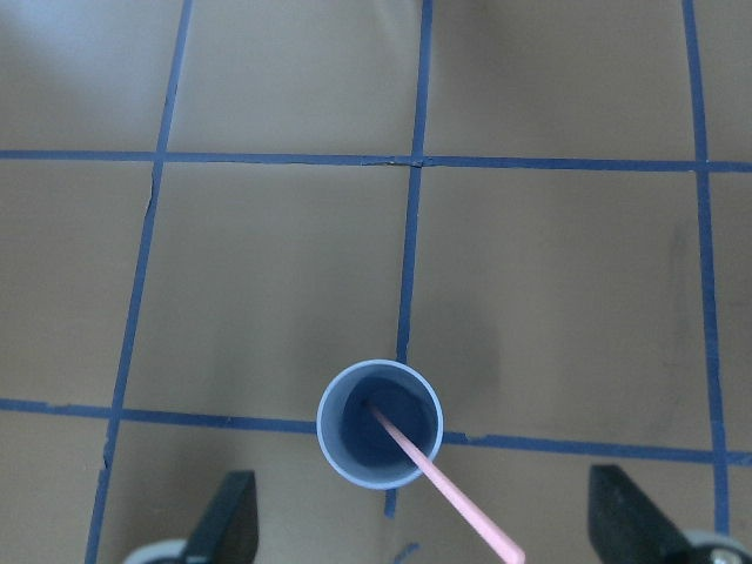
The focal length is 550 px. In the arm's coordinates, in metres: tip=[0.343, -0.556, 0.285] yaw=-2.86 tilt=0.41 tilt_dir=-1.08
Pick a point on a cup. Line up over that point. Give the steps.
Cup: at (358, 449)
Spot straight below the gripper: (427, 460)
Offset right in the image ≈ -0.054 m
Offset up in the image ≈ 0.005 m
Image right, in the arm's axes = (cos(yaw), sin(yaw)) = (cos(-2.86), sin(-2.86)) = (-0.961, -0.278)
Image up, in the arm's axes = (-sin(yaw), cos(yaw)) = (0.278, -0.961)
Move = offset right × image right + offset up × image up = -0.054 × (-0.961, -0.278) + 0.005 × (0.278, -0.961) = (0.053, 0.010) m
Target = tip + move = (0.343, -0.556) + (0.053, 0.010) = (0.396, -0.546) m
Distance to move = √(0.053² + 0.010²) = 0.054 m
Lined up already (within 0.02 m)? 0.054 ≥ 0.02, so no
